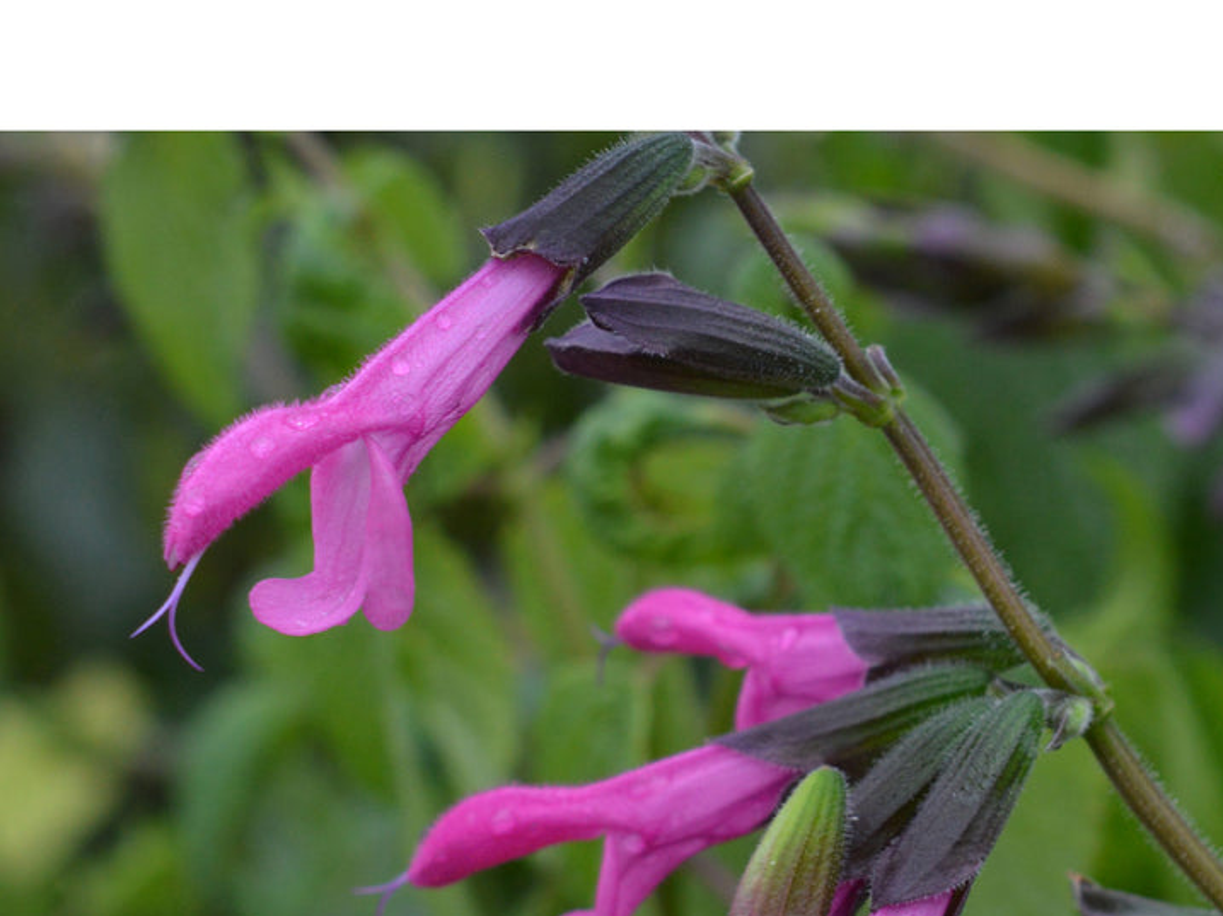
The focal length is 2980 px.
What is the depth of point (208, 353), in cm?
26.3
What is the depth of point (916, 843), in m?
0.17
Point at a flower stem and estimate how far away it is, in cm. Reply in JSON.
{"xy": [1075, 679], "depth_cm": 17.8}
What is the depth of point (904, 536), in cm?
20.8
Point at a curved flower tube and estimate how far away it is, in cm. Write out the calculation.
Location: (360, 454)
Endpoints: (176, 645), (544, 260)
Apparent size = √((544 - 176)² + (645 - 260)²) = 533 px
Real size ≈ 3.0 cm
Depth = focal length · real size / apparent size = 2980 · 3.0 / 533 = 16.8 cm
